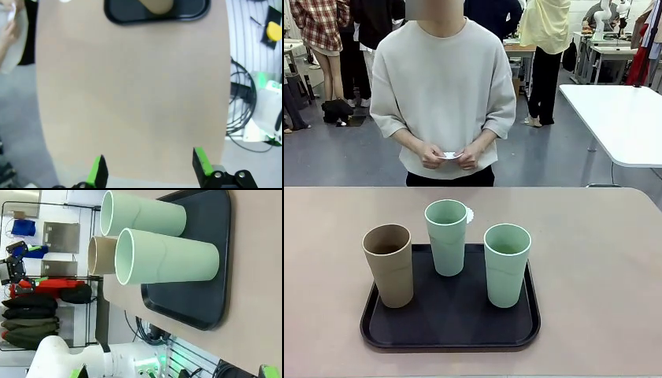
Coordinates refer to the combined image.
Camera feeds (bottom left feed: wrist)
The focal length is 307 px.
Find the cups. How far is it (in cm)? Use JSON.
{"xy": [169, 260], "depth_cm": 46.2}
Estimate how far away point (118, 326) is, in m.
3.784
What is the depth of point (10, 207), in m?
3.748
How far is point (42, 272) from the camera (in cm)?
404.0
